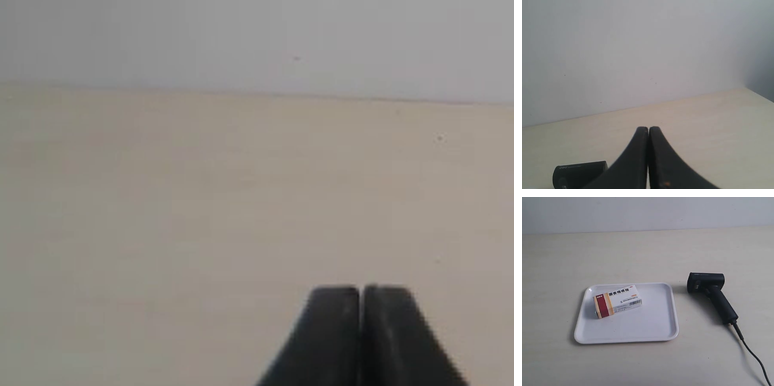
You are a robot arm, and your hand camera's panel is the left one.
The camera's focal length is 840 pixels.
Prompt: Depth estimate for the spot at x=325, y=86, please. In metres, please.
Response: 0.685 metres

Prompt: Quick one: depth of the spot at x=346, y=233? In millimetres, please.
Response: 515 millimetres

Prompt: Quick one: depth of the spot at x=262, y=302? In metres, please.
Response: 0.460 metres

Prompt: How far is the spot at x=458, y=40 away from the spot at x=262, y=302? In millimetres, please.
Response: 303 millimetres

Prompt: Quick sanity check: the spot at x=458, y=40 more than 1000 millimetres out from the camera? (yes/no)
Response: no

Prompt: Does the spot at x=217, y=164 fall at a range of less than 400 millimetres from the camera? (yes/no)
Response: no

